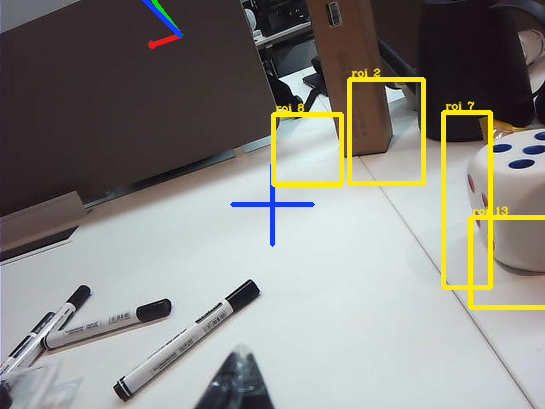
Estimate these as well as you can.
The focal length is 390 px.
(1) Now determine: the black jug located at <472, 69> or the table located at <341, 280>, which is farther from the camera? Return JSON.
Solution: {"answer": "black jug"}
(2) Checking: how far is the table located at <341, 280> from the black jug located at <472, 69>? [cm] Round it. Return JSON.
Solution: {"answer_cm": 33}
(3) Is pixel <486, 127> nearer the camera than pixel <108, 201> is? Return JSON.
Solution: {"answer": true}
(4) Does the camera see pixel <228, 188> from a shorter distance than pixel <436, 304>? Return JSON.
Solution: {"answer": false}
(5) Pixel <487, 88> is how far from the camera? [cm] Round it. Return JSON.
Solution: {"answer_cm": 48}
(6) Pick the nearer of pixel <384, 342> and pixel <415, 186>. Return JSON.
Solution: {"answer": "pixel <384, 342>"}
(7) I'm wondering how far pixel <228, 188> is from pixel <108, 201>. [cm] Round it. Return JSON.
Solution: {"answer_cm": 32}
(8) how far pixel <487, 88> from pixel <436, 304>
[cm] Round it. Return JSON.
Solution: {"answer_cm": 32}
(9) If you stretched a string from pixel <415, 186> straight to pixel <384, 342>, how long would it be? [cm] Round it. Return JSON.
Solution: {"answer_cm": 24}
